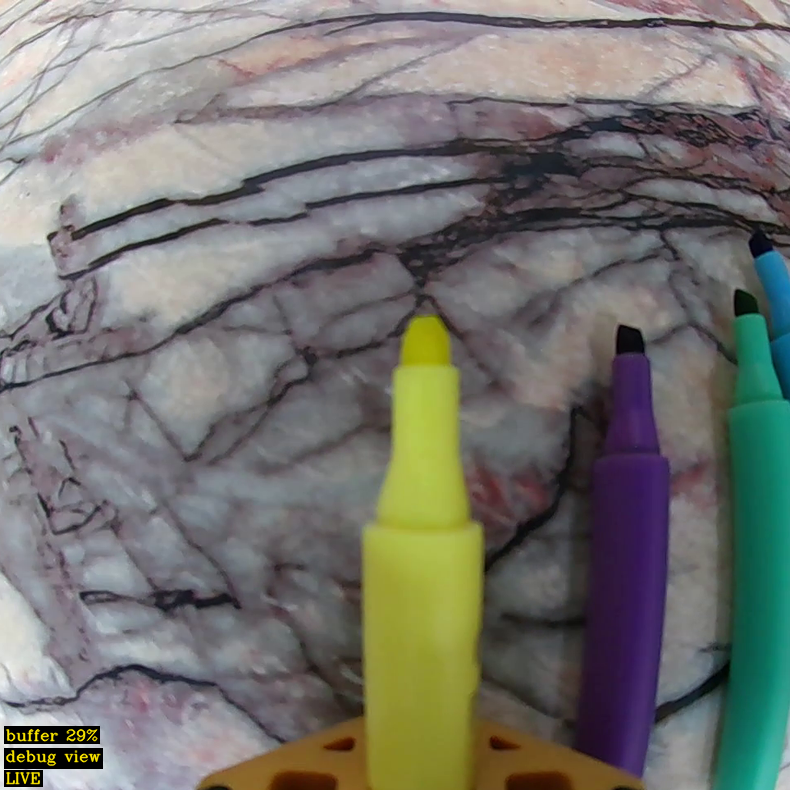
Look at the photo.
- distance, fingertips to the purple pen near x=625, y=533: 44 millimetres.
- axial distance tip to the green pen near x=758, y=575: 8 millimetres.
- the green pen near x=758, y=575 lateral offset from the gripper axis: 63 millimetres to the right.
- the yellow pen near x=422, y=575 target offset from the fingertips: 2 millimetres to the left / 42 millimetres up / 11 millimetres back.
